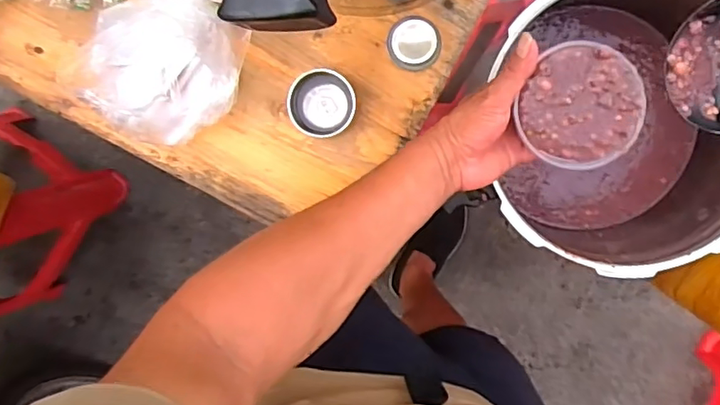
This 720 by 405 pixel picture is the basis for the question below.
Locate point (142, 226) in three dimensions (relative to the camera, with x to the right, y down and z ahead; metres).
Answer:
(-0.555, 0.056, 1.462)

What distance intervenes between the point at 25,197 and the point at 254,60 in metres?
0.703

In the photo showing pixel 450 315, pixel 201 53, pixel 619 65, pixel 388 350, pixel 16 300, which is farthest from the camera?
pixel 16 300

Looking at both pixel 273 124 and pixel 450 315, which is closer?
pixel 273 124

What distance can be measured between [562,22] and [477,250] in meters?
0.767

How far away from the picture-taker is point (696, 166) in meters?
0.752

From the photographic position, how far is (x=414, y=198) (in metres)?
0.475

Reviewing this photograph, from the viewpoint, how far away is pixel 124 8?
1.908 feet

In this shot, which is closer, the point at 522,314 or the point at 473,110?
the point at 473,110

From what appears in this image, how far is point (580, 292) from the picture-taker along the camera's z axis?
1.431 m

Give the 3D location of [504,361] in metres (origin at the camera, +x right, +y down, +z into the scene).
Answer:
(0.220, 0.238, 0.873)

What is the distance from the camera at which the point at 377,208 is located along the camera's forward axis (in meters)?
0.455

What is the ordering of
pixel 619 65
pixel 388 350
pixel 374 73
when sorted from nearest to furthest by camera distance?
pixel 619 65, pixel 374 73, pixel 388 350

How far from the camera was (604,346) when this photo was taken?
4.684 feet

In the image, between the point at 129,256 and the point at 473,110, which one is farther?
the point at 129,256

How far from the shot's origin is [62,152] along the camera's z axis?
4.405 feet

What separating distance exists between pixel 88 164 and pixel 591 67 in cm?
122.1

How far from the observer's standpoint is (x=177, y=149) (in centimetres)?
64.7

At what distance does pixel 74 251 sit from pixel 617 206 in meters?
1.213

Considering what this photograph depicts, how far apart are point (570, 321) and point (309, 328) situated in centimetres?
121.5

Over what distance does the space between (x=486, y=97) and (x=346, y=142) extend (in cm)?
21.2

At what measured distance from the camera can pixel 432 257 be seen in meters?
1.374

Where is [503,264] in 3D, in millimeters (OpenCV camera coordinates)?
(361, 151, 1421)
